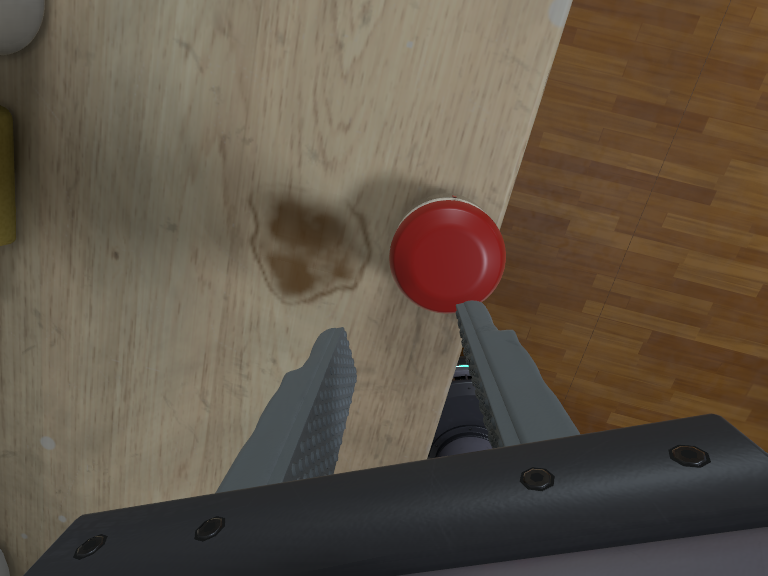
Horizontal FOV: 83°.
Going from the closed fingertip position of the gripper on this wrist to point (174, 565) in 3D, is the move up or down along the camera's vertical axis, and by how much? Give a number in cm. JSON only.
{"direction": "down", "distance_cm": 1.7}

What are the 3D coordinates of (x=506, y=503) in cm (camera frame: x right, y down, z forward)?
(1.7, 2.9, 6.0)

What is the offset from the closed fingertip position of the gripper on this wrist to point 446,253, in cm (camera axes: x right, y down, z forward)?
(2.3, -4.0, 3.9)

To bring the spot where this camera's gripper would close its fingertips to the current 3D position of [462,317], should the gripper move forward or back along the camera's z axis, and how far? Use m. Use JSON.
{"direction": "back", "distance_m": 0.022}

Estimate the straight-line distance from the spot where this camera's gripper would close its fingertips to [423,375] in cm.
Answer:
13.7

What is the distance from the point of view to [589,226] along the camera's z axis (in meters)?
1.118

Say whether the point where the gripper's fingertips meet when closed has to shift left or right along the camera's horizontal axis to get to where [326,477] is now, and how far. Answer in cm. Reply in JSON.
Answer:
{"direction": "left", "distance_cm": 1.9}

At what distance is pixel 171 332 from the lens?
1.063 feet

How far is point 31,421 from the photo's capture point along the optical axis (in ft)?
1.187

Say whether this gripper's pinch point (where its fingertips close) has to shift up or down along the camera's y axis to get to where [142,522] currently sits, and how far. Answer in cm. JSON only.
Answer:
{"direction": "down", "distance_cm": 1.7}

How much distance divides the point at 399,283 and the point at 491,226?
2.21 inches

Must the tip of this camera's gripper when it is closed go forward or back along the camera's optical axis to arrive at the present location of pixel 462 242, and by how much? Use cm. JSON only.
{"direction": "forward", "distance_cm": 3.7}

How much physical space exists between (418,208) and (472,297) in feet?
0.180

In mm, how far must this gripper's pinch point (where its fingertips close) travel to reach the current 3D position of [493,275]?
70

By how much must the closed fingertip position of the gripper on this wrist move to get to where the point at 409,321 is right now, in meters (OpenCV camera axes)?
(0.009, 0.001, 0.118)

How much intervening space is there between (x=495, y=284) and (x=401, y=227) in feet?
0.190

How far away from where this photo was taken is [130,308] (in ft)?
1.056

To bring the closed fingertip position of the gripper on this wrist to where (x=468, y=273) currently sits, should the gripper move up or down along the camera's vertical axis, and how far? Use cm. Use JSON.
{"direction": "up", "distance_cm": 3.0}

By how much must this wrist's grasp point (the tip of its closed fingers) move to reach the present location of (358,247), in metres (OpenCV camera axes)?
(-0.026, -0.049, 0.107)

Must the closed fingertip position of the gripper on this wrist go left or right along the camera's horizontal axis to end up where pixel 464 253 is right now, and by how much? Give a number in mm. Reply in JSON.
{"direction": "right", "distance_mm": 32}
